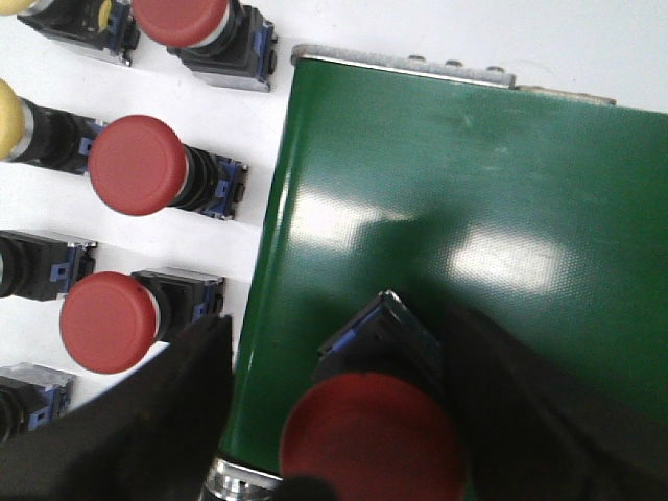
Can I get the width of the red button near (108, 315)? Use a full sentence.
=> The true width of the red button near (108, 315) is 3.6 cm.
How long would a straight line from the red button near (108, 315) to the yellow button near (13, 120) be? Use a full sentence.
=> Taking depth into account, the red button near (108, 315) and the yellow button near (13, 120) are 8.6 cm apart.
